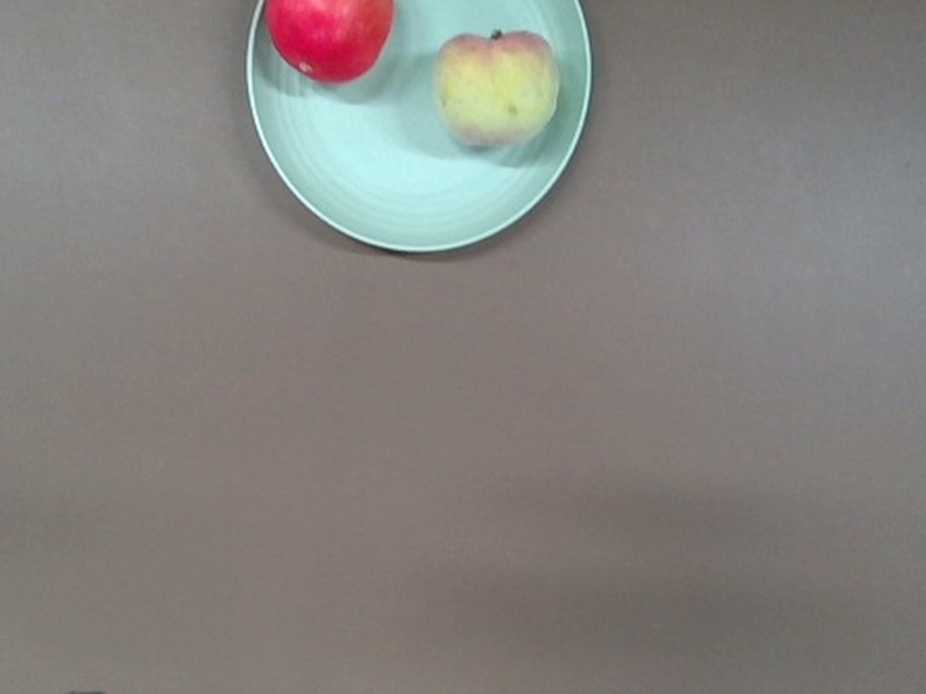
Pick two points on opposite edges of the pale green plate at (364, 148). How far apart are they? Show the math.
True size ≈ 22.7 cm
Edge pixels: (249, 92), (588, 92)
Apparent size = 588 - 249 = 339 px
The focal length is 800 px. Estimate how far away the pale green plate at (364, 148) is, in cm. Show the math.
Depth = focal length · true size / apparent size = 800 · 22.7 / 339 = 53.6 cm
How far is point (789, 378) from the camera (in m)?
0.59
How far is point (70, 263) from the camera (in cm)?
56.3
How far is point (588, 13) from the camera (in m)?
0.54
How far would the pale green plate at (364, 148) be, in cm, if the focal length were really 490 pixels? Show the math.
Depth = focal length · true size / apparent size = 490 · 22.7 / 339 = 32.8 cm
